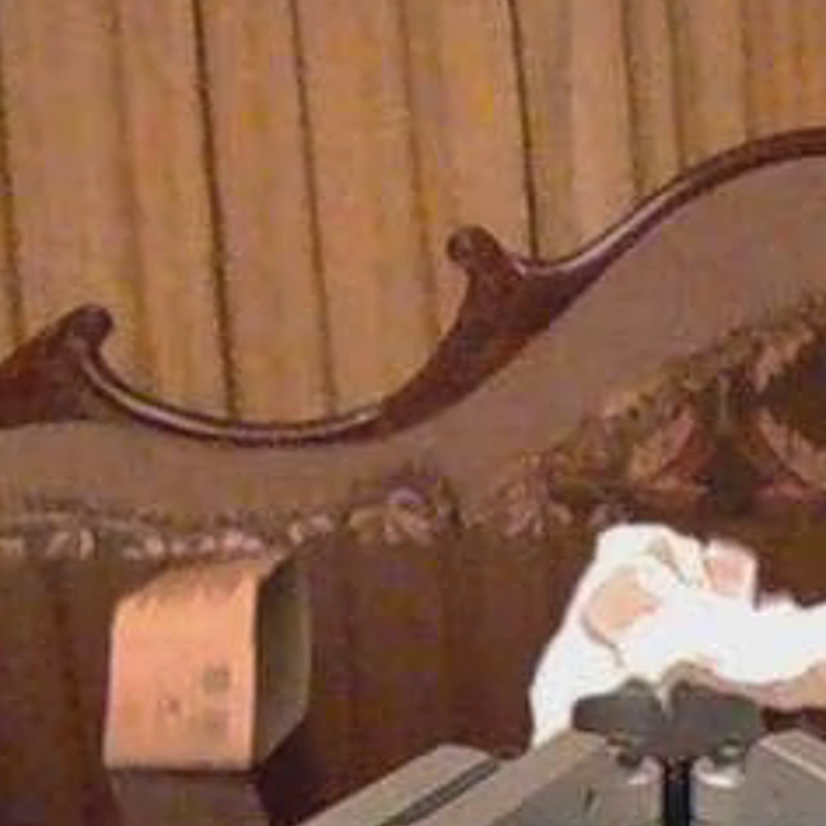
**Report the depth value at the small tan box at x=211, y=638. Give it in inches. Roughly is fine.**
19 in, roughly.

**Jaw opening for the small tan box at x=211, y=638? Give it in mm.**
Around 72 mm, I'd say.

